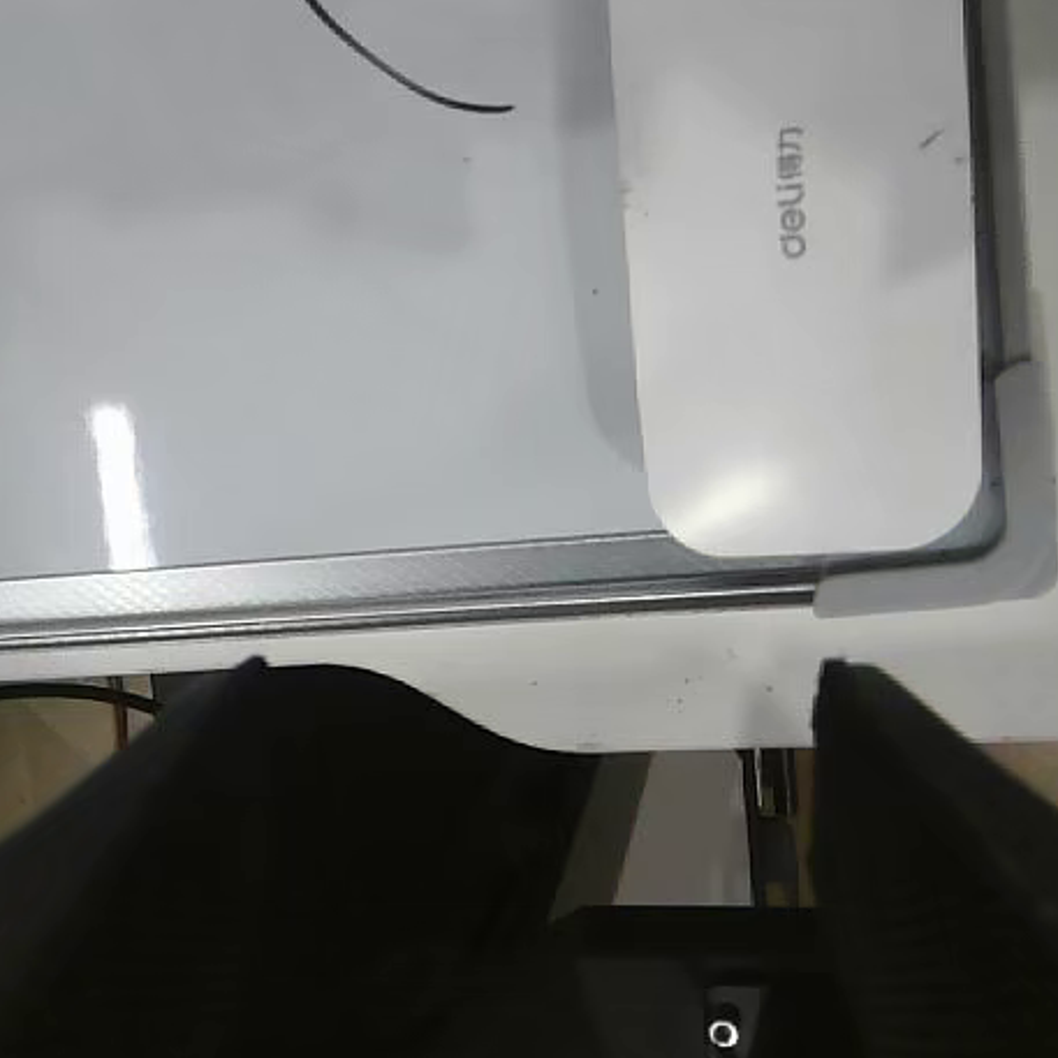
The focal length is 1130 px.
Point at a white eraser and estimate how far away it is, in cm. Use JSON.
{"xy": [804, 272], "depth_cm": 20.2}
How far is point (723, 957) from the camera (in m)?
0.279
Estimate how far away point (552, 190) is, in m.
0.243
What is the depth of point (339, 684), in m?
0.279
